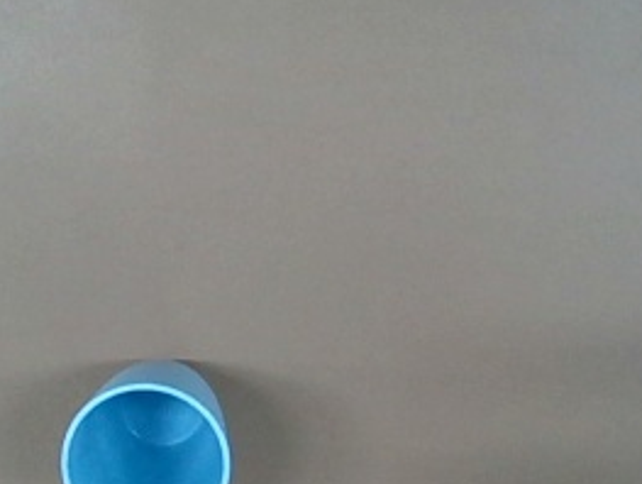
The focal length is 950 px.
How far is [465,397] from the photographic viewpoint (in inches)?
21.27

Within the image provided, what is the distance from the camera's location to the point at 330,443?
540mm

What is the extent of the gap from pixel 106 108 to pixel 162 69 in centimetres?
3.7

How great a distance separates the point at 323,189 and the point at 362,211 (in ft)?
0.081

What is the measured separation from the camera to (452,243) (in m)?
0.531

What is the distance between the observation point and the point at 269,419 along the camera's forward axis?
0.537m

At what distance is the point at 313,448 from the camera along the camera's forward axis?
540 millimetres

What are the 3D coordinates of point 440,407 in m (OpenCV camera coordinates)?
(0.068, 0.094, 0.540)

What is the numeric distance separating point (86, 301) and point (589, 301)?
0.282 m

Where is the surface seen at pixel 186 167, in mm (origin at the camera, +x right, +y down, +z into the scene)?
(-74, -41, 521)

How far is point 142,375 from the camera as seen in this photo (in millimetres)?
477

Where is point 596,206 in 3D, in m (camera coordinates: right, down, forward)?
(0.150, -0.019, 0.532)

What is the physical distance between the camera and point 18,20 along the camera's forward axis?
0.509 meters

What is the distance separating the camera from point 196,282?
52.8 centimetres

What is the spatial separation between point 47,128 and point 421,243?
21.5cm

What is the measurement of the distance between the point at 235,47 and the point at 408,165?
113mm

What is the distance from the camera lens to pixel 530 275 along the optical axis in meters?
0.534

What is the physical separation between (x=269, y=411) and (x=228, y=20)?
0.218 metres
